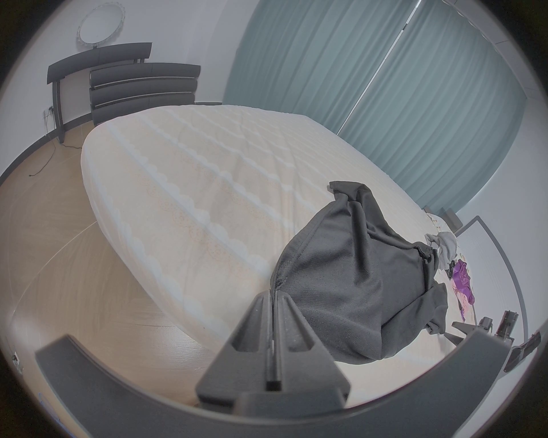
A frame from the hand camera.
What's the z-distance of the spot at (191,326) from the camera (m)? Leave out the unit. 0.106
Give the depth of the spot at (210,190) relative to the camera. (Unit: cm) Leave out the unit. 18.9
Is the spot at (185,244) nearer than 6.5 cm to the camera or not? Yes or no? no
